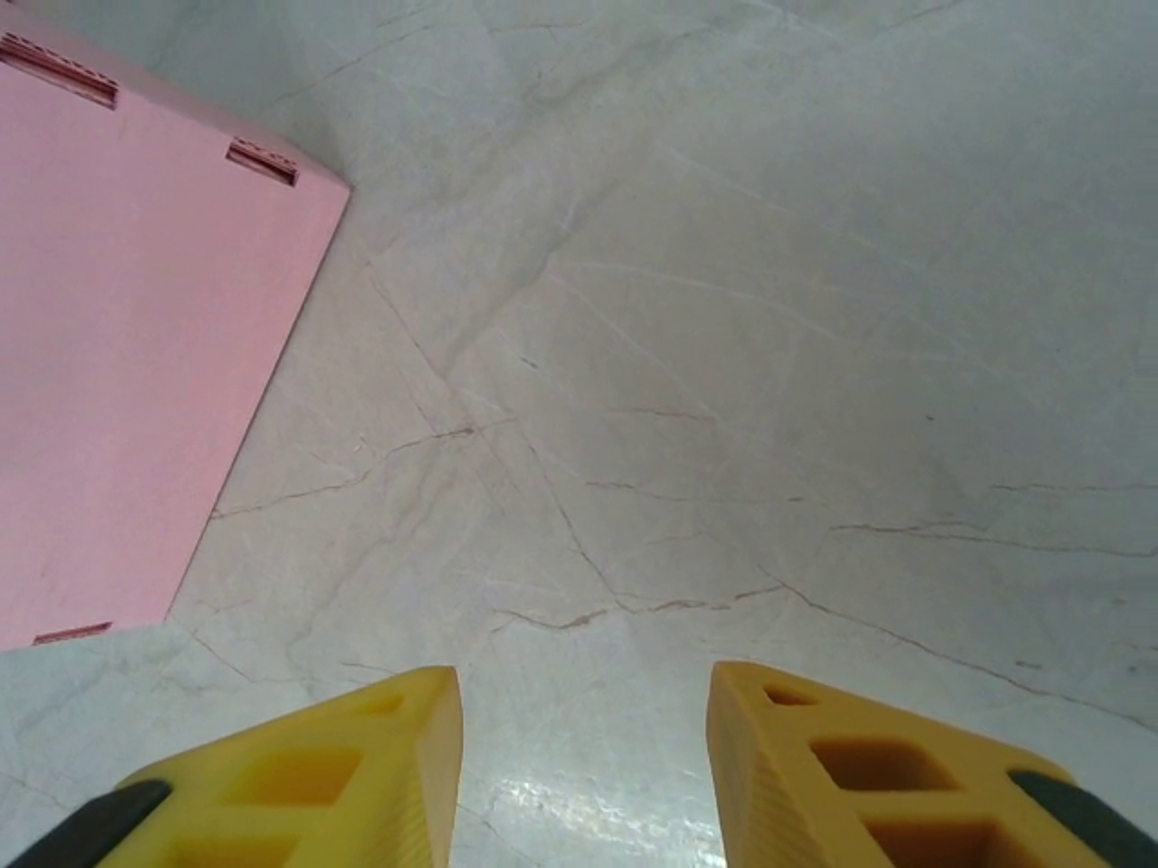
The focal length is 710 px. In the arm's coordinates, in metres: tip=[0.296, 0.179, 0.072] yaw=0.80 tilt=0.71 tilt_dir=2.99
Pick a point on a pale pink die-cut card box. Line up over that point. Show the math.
Pale pink die-cut card box: at (167, 230)
Spot straight below the gripper: (711, 631)
Error right in the picture ≈ -0.110 m
Error up in the picture ≈ 0.089 m
Picture right, in the arm's axes = (cos(yaw), sin(yaw)) = (cos(0.80), sin(0.80)) = (0.697, 0.717)
Picture up, in the arm's axes = (-sin(yaw), cos(yaw)) = (-0.717, 0.697)
Move = error right · picture right + error up · picture up = -0.110 · (0.697, 0.717) + 0.089 · (-0.717, 0.697) = (-0.140, -0.017) m
Goal = tip + move = (0.296, 0.179) + (-0.140, -0.017) = (0.156, 0.162) m
Length of the move = √((-0.140)² + (-0.017)²) = 0.141 m
Lined up already (within 0.02 m)? 0.141 ≥ 0.02, so no
